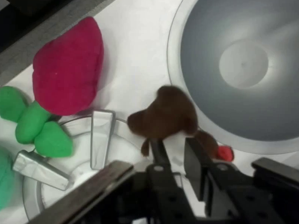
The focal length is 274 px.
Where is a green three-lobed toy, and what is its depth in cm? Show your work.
Pixel: (32, 123)
Edges: (1, 87), (58, 157)
Size in pixels = √((58 - 1)² + (157 - 87)²) = 90 px
Real size ≈ 8.2 cm
Depth = focal length × real size / size in pixels = 274 × 8.2 / 90 = 25.0 cm
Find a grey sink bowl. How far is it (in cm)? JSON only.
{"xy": [264, 117], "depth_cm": 22.9}
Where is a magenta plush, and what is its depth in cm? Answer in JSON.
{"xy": [68, 66], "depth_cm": 19.8}
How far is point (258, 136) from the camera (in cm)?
22.5
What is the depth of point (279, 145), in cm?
22.4
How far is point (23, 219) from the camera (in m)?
0.256
